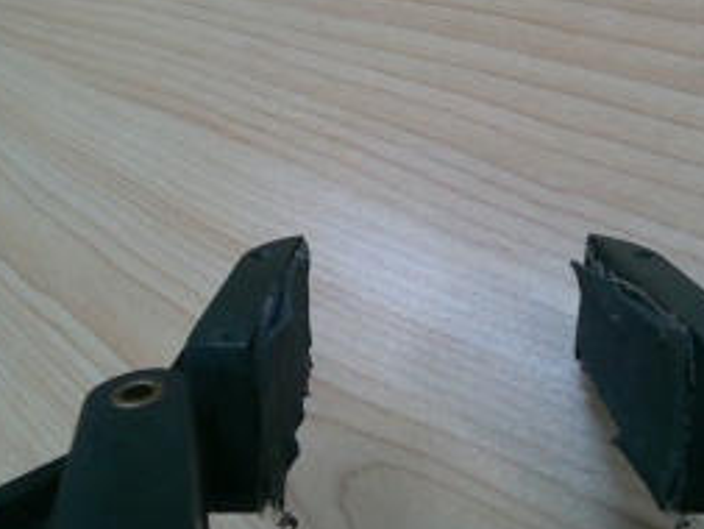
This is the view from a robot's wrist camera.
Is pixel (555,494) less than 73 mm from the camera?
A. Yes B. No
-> B. No
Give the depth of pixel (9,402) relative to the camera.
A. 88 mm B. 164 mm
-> B. 164 mm
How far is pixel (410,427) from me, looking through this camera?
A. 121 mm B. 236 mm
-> A. 121 mm
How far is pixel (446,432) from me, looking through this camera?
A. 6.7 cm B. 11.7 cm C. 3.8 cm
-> B. 11.7 cm
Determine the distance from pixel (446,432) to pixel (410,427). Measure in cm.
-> 0.8 cm
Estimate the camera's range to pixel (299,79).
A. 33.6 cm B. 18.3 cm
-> B. 18.3 cm
